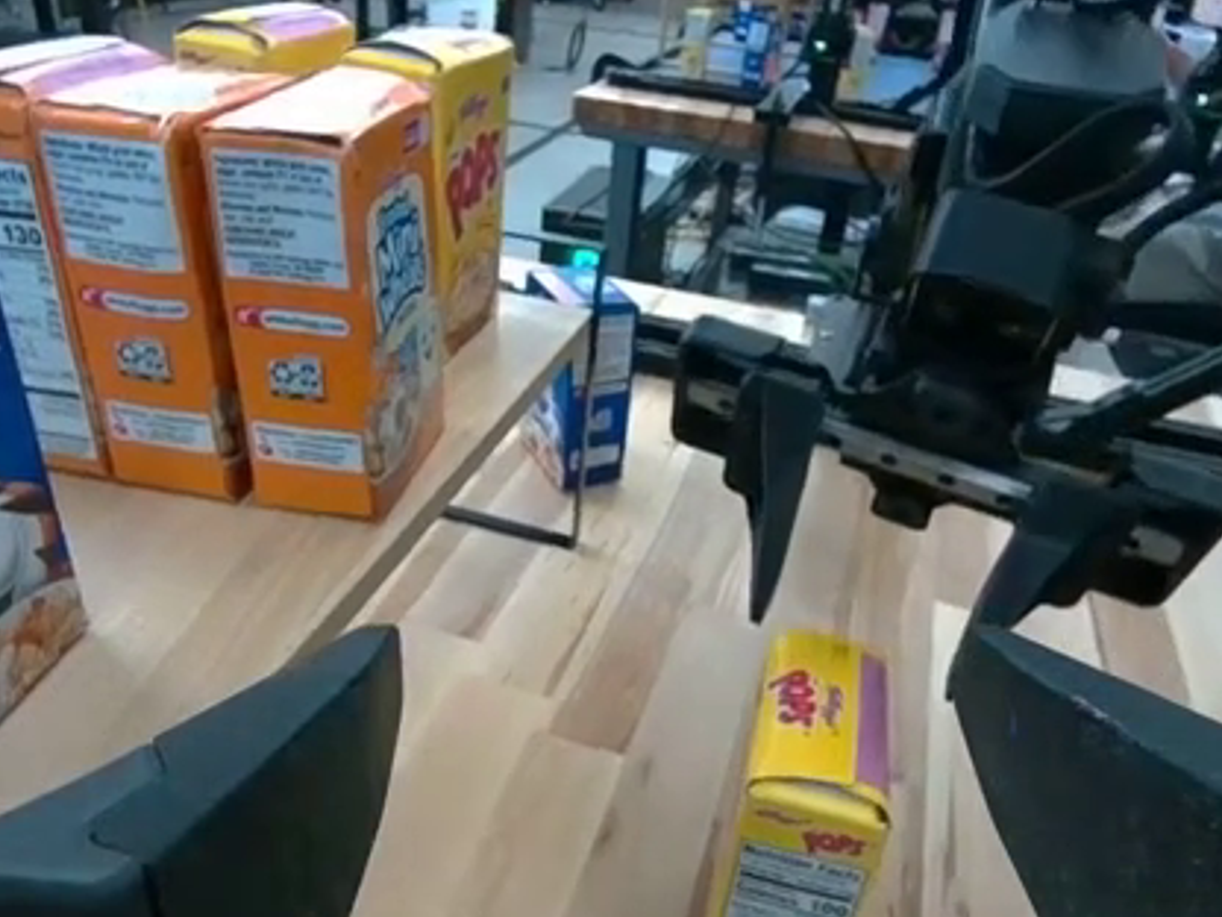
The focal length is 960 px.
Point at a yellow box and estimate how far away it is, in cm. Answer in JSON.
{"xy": [797, 865], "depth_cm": 27.6}
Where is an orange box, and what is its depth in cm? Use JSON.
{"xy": [118, 127], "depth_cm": 24.8}
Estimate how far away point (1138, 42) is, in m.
0.306
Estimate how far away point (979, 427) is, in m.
0.317
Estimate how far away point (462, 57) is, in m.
0.359
